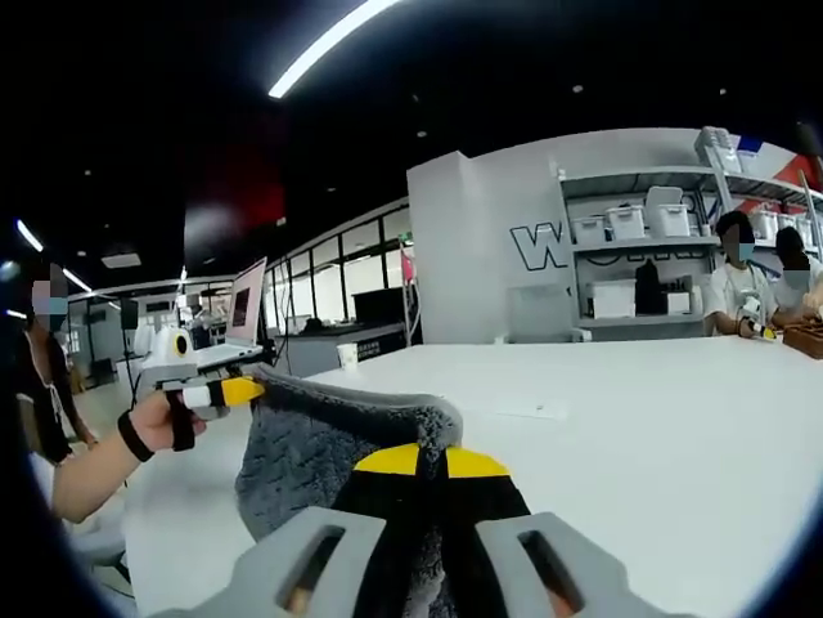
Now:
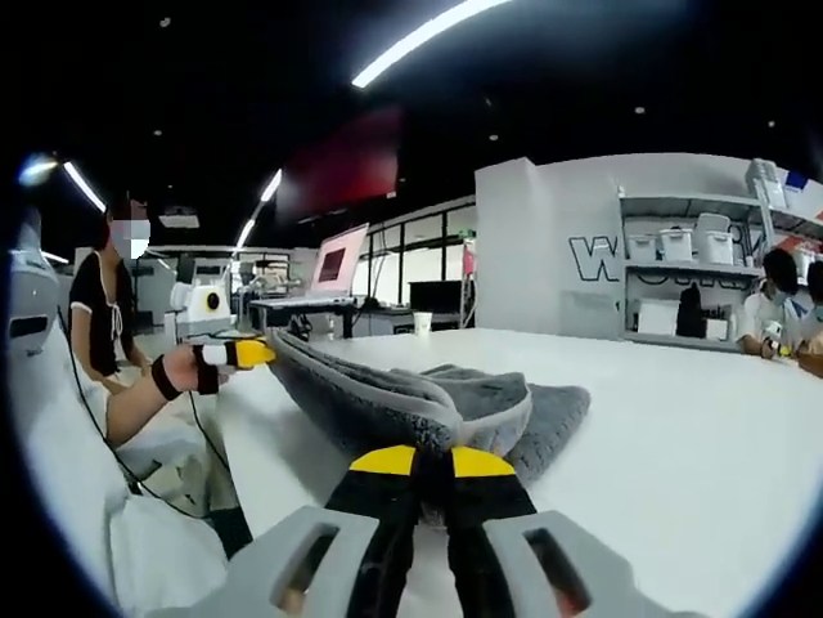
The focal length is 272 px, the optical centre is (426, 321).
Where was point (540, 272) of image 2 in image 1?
[483, 268]
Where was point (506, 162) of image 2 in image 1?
[437, 159]
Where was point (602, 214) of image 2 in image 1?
[543, 200]
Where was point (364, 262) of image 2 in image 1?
[306, 278]
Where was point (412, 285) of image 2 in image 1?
[355, 297]
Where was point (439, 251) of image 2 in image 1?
[378, 258]
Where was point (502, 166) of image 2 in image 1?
[434, 163]
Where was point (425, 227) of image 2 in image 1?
[362, 235]
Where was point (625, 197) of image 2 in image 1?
[566, 180]
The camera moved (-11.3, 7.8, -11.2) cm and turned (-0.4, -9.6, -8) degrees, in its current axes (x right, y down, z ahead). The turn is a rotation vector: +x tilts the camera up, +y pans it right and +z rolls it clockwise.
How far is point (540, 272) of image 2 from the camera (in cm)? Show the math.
Same point in image 1: (483, 268)
Lens distortion: too large to triangulate
Estimated depth ≈ 260.3 cm
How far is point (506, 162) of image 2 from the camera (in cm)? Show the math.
Same point in image 1: (437, 159)
Lens distortion: too large to triangulate
Estimated depth ≈ 270.3 cm
